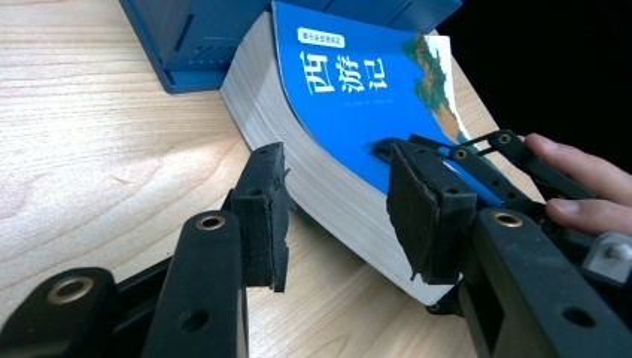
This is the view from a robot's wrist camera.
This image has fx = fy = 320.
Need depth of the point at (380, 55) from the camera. I'd estimate 0.257 m.
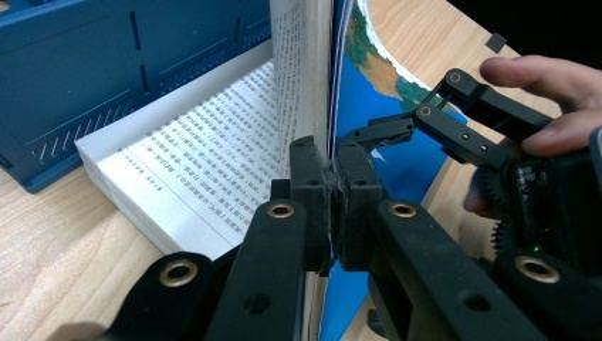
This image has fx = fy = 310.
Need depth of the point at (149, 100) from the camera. I'd estimate 0.209 m.
